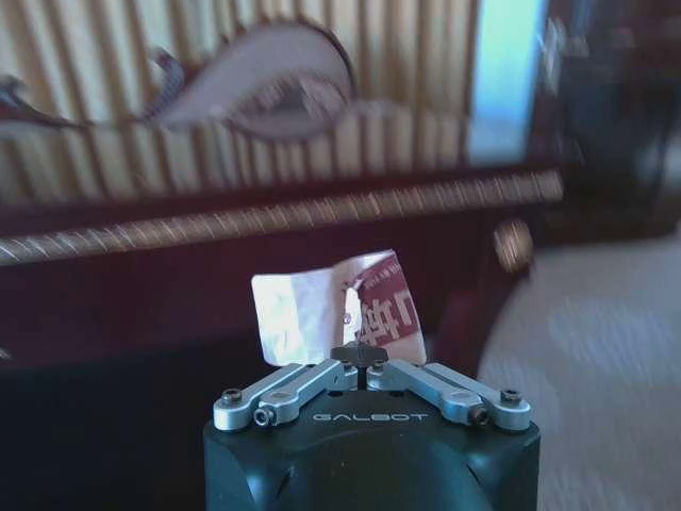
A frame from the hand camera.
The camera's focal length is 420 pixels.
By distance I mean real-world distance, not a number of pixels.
What is the Euclidean distance between the spot at 32,17 and the spot at 609,168?
9.0 ft

Of the spot at 643,225 and the spot at 313,105, which is a longer way from the camera?
the spot at 643,225

Compared with the spot at 544,372, is the spot at 537,114 closer to the camera? Answer yes or no.
no

Can you tell how far the spot at 609,168 is from the camera?
6.2 ft

What's the distance to the spot at 608,76 from the camera position?
5.7 ft

Guess how far the spot at 32,17 is from the lens.
6.3 ft

what is distance between the spot at 544,372 and the spot at 643,225
4.1 ft

